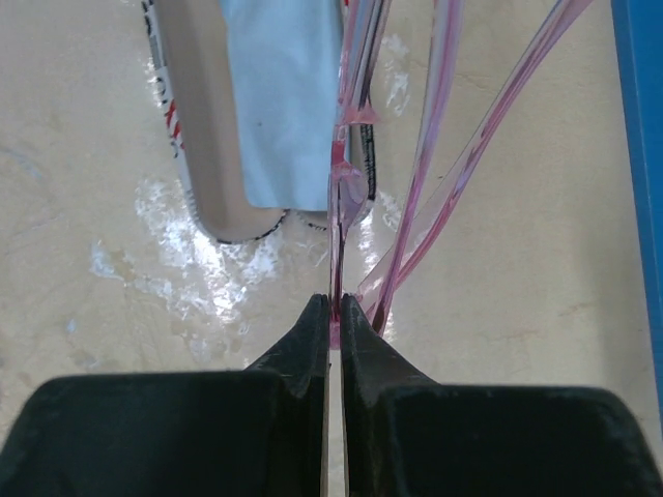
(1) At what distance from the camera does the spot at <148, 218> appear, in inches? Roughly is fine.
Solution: 10in
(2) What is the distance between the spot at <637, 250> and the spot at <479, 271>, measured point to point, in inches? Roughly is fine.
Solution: 4in
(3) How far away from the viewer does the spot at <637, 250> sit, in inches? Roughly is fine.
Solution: 11in
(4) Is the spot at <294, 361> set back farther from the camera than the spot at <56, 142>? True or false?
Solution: False
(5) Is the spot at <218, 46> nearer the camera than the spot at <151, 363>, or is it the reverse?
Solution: The spot at <218, 46>
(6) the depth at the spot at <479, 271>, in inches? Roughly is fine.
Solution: 11in
